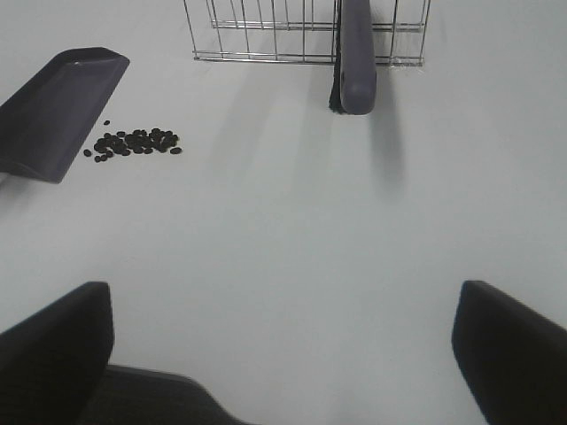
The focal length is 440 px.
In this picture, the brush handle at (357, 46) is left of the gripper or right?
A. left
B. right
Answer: B
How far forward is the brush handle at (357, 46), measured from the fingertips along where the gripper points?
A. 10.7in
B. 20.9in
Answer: A
